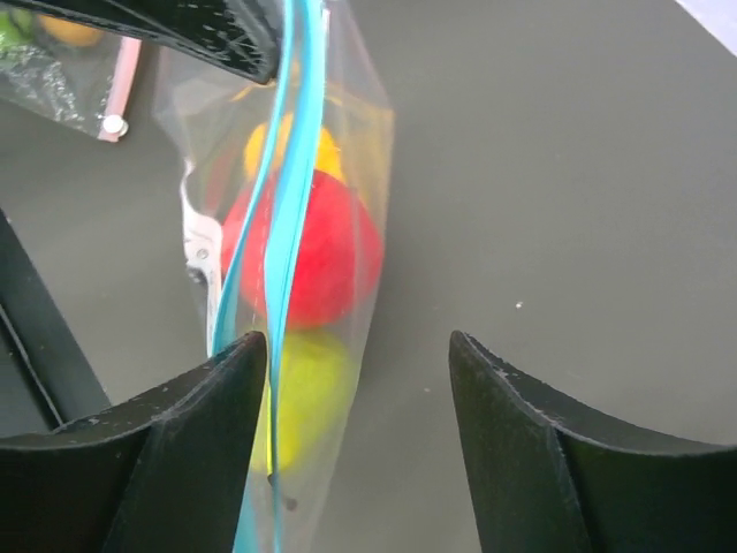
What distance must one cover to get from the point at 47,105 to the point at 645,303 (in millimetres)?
526

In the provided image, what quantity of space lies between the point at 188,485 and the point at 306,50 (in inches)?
3.87

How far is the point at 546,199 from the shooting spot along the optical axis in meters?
0.411

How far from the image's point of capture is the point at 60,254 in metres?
0.351

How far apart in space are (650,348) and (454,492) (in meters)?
0.206

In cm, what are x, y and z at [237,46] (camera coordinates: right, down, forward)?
(-3.5, -6.3, 12.0)

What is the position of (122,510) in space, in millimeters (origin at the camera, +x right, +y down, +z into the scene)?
(-34, 31, 61)

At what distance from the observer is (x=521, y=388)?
0.097 metres

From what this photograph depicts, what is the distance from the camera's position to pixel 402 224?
0.389m

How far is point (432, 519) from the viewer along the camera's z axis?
319 millimetres

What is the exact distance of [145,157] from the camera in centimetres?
38.3

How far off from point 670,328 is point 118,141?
500 mm

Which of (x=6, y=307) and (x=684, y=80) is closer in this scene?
(x=6, y=307)

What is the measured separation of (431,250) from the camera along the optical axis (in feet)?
1.260

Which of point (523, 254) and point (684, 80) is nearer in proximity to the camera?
point (523, 254)

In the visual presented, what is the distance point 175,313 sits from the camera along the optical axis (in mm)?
346

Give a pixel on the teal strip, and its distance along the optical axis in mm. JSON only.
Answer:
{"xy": [294, 173], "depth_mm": 109}

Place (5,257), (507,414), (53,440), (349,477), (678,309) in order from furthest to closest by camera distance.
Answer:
(678,309) → (5,257) → (349,477) → (507,414) → (53,440)
